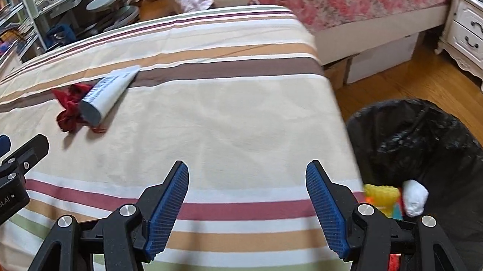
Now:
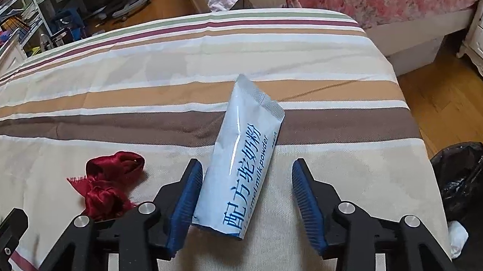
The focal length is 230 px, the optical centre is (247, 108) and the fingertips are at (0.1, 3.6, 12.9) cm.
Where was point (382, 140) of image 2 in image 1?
[281, 74]
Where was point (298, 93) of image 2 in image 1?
[225, 53]
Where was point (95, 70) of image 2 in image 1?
[91, 57]
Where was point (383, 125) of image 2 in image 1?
[286, 67]
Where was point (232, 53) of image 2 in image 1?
[188, 37]
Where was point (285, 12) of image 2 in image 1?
[233, 9]
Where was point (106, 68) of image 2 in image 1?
[100, 55]
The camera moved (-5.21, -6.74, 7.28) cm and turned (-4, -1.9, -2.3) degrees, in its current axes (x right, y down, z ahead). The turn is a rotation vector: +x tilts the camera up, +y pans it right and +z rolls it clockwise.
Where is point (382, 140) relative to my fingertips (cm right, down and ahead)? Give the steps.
Same point in image 1: (281, 74)
Lens distortion: too large to triangulate
Depth ≈ 14.0 cm
Right of the camera ≈ 9.4 cm
Down from the camera ≈ 2.2 cm
Offset = (right, down, depth) - fingertips = (9.4, 2.2, 14.0) - (0.1, 3.6, 12.9) = (9.3, -1.4, 1.1) cm
Between the fingers? no
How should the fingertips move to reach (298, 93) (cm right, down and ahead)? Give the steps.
Same point in image 1: (225, 53)
Lens distortion: small
Corrected for the turn = (225, 53) rotated by (4, 1.9, 2.3) degrees = (235, 35)
Parallax in x = 235 - 298 = -63 px
Pixels from centre = 235 - 247 = -12 px
Depth = (focal length * move right - pixels from centre * move ahead) / parallax = (230 * (-5.21) - (-12) * 7.28) / (-63) = (-1198.3 - (-87.36)) / (-63) = -1110.94 / (-63) = 17.6 cm
Right of the camera = (x - centre x) * depth / focal length = (298 - 247) * 17.6 / 230 = 3.9 cm
Down from the camera = (y - centre y) * depth / focal length = (93 - 108) * 17.6 / 230 = -1.1 cm
Offset = (right, down, depth) - fingertips = (3.9, -1.1, 17.6) - (0.1, 3.6, 12.9) = (3.8, -4.7, 4.7) cm
Between the fingers? no
